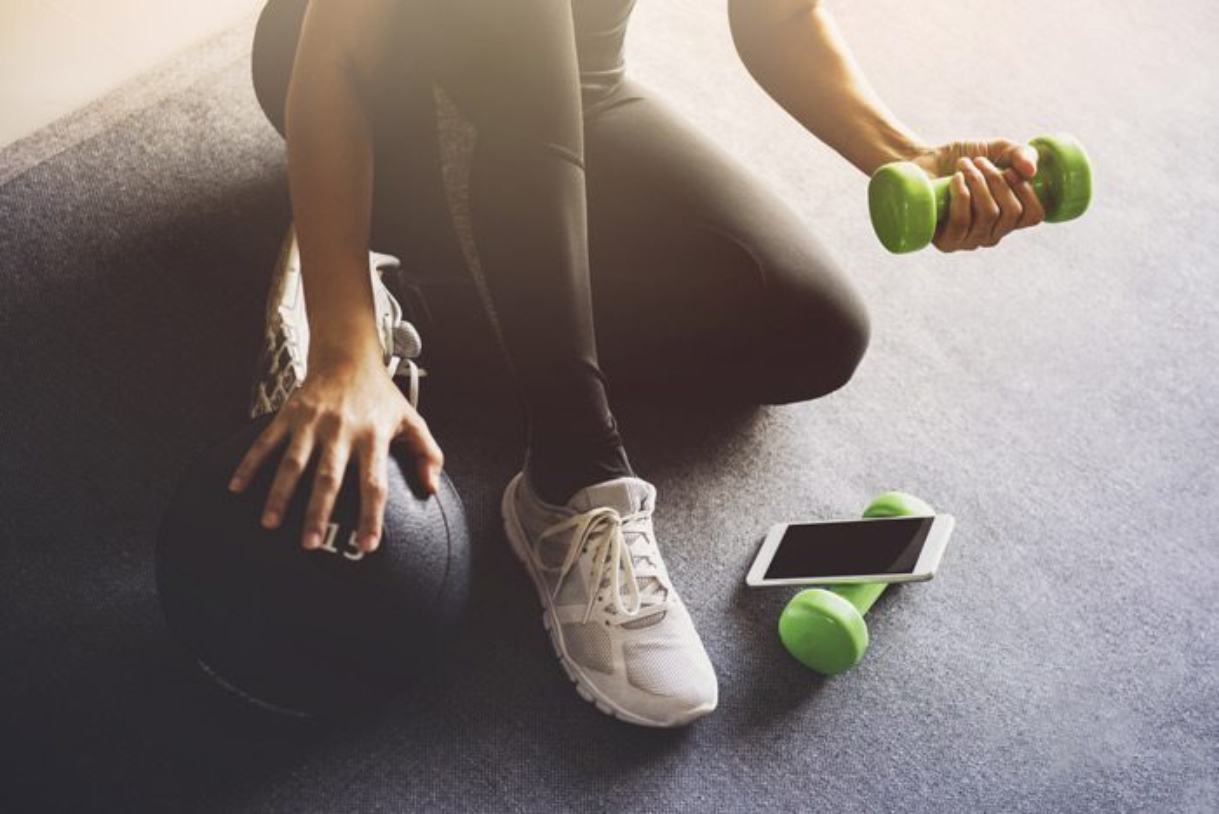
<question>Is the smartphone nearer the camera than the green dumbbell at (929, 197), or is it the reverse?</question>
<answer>The green dumbbell</answer>
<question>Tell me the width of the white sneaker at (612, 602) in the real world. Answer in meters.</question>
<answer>0.10 m</answer>
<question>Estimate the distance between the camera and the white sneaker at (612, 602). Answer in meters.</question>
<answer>1.28 m</answer>
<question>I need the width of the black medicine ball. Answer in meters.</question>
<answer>0.21 m</answer>
